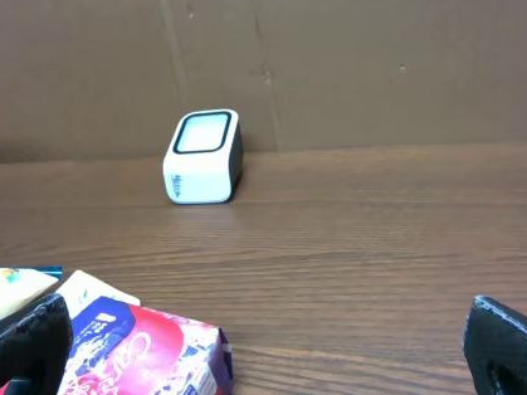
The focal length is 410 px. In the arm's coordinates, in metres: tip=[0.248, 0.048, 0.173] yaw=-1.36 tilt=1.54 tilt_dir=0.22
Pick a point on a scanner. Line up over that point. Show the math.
Scanner: at (203, 160)
Where the gripper would land: below the picture
Gap right in the picture ≈ -0.103 m
Gap up in the picture ≈ 0.397 m
Picture right, in the arm's axes = (cos(yaw), sin(yaw)) = (cos(-1.36), sin(-1.36)) = (0.209, -0.978)
Picture up, in the arm's axes = (-sin(yaw), cos(yaw)) = (0.978, 0.209)
Move = gap right * picture right + gap up * picture up = -0.103 * (0.209, -0.978) + 0.397 * (0.978, 0.209) = (0.367, 0.184) m
New position = tip + move = (0.248, 0.048) + (0.367, 0.184) = (0.615, 0.232) m
Distance to move = sqrt(0.367^2 + 0.184^2) = 0.411 m
Lined up already (within 0.02 m)? 0.411 >= 0.02, so no
